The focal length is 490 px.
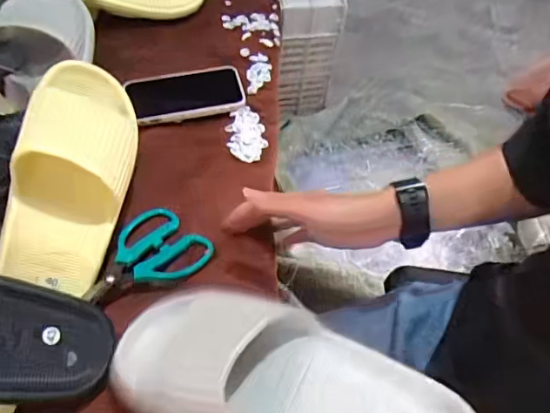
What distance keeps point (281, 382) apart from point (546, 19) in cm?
180.5

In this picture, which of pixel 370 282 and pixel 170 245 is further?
pixel 370 282

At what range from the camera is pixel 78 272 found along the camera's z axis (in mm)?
452

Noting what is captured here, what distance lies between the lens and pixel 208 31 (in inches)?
27.52

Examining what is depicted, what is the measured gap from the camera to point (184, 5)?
711mm

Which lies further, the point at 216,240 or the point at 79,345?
the point at 216,240

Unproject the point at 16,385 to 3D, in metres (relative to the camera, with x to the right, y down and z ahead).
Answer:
(-0.201, 0.140, 0.373)

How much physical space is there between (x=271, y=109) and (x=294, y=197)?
224 mm

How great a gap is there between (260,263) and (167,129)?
0.209 metres

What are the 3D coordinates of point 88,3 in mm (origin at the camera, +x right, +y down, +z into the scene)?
(-256, -279, 660)

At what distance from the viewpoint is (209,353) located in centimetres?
36.2

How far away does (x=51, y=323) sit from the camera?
1.306 feet

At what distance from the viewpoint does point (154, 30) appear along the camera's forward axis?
2.290ft

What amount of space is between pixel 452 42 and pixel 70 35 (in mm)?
1289

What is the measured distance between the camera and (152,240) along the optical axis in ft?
1.614

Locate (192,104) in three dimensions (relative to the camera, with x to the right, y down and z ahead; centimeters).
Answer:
(-10.2, -12.6, 60.2)

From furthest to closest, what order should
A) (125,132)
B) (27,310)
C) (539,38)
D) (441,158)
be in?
(539,38)
(441,158)
(125,132)
(27,310)

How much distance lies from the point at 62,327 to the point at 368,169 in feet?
2.458

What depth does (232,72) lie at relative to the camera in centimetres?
64.0

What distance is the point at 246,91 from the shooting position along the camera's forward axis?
62.8cm

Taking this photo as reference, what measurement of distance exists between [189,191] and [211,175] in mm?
33

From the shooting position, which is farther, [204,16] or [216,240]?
[204,16]

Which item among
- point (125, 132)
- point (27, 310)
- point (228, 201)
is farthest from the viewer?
point (228, 201)
